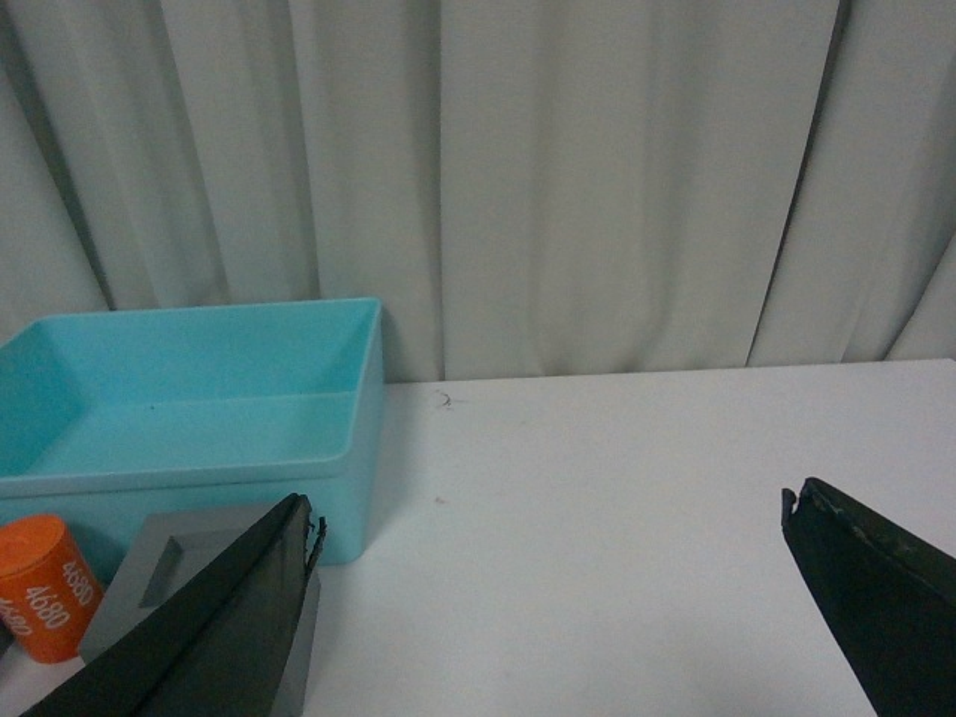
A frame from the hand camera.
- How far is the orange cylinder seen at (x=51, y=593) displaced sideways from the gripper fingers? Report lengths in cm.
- From here, 25.2 cm left.
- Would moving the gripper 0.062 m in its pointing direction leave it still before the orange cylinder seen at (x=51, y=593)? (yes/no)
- yes
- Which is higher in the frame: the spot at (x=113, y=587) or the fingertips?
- The fingertips are higher in the frame.
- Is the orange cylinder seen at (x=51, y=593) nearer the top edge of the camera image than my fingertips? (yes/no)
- No.
